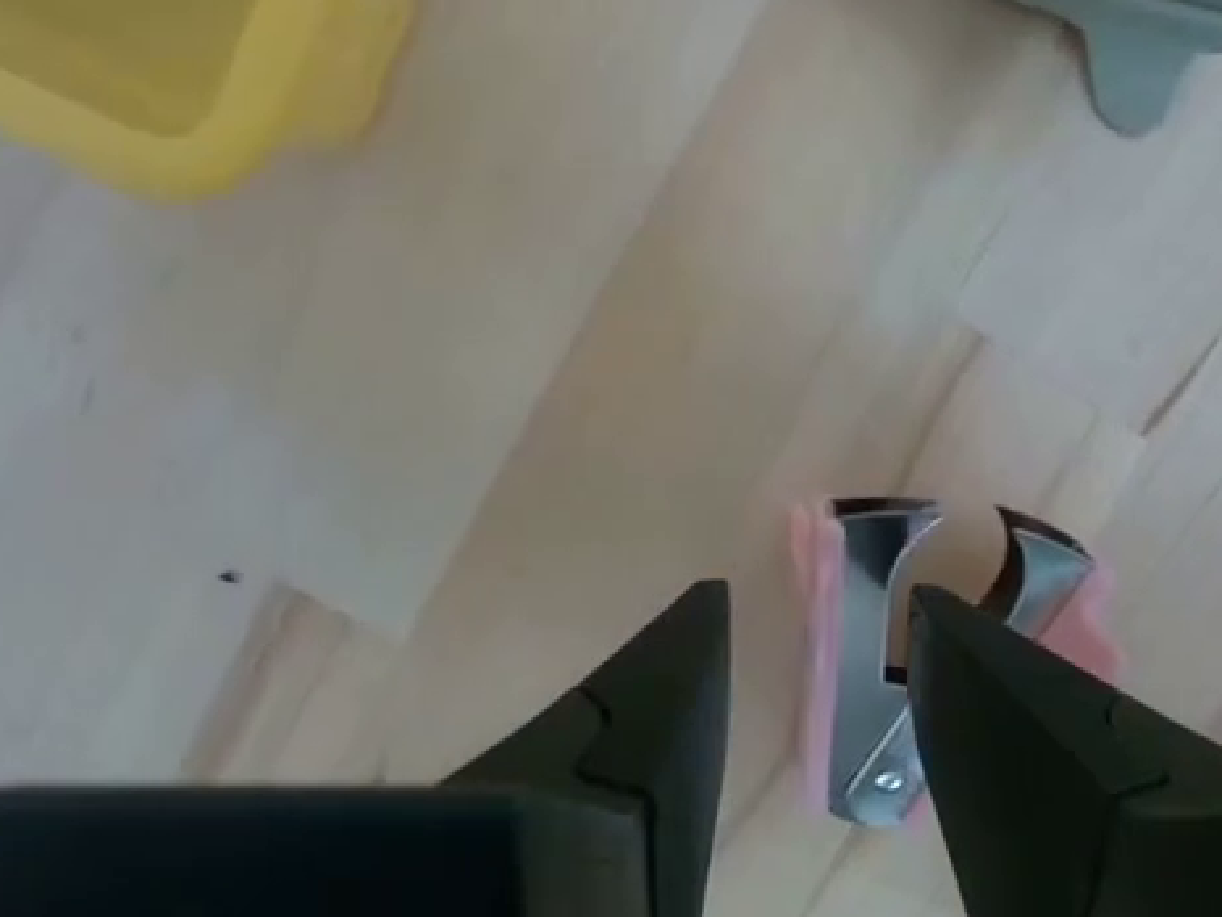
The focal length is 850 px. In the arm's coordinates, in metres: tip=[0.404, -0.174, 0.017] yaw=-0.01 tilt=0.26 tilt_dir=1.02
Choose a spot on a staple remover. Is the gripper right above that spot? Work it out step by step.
Staple remover: at (863, 639)
Spot straight below the gripper: (786, 571)
Error right in the picture ≈ 0.010 m
Error up in the picture ≈ -0.009 m
Picture right, in the arm's axes = (cos(yaw), sin(yaw)) = (cos(-0.01), sin(-0.01)) = (1.000, -0.010)
Picture up, in the arm's axes = (-sin(yaw), cos(yaw)) = (0.010, 1.000)
Move = error right * picture right + error up * picture up = 0.010 * (1.000, -0.010) + (-0.009) * (0.010, 1.000) = (0.010, -0.009) m
Goal = tip + move = (0.404, -0.174) + (0.010, -0.009) = (0.414, -0.183) m
Distance to move = sqrt(0.010^2 + (-0.009)^2) = 0.013 m
Lined up (within 0.02 m)? 0.013 < 0.02, so yes
